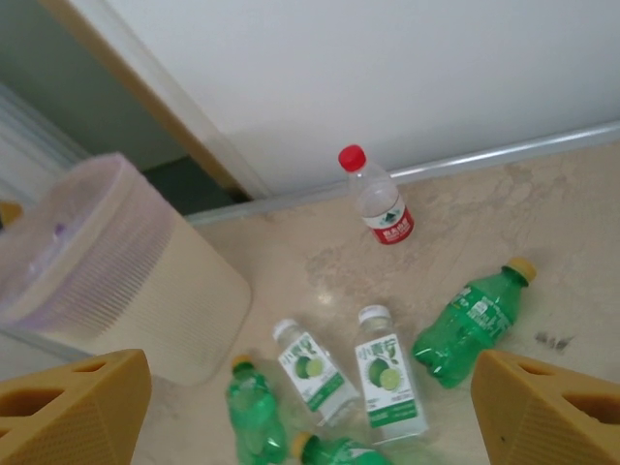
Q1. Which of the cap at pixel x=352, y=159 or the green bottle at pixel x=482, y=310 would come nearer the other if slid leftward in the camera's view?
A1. The green bottle.

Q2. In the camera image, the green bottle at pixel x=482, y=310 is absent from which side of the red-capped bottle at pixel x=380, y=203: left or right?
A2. Left.

